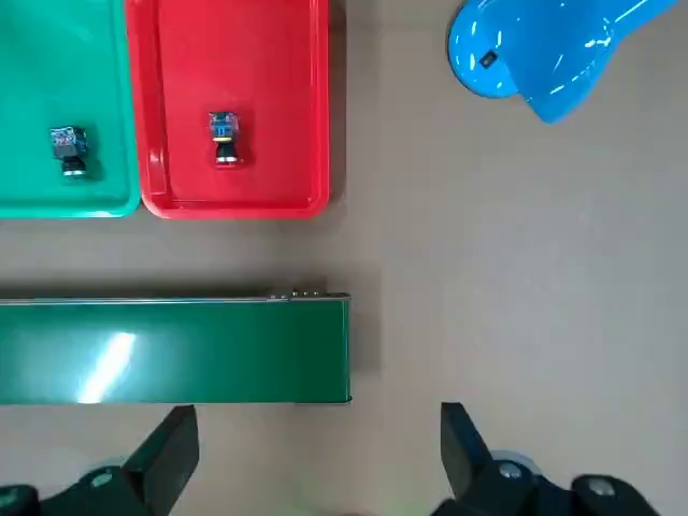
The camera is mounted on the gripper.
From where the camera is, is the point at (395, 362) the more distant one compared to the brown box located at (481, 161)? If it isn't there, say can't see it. can't see it
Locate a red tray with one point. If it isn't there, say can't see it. (224, 139)
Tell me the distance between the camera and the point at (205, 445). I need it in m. 0.682 meters.
